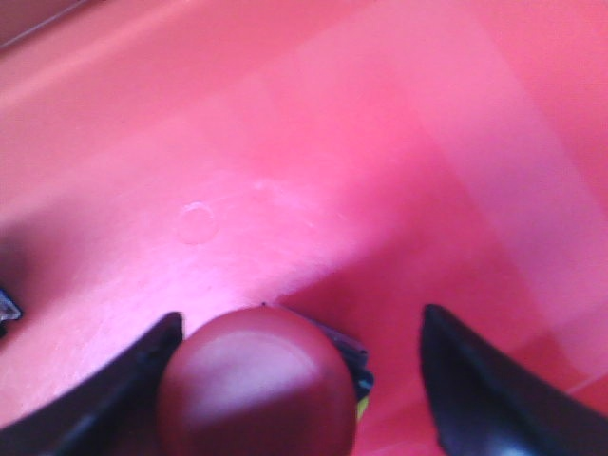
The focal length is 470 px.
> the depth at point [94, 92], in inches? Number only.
7.5
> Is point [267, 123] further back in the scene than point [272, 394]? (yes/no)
yes
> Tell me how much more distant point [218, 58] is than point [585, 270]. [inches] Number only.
1.2
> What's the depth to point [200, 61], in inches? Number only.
7.3
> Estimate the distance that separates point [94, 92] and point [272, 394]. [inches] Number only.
6.1
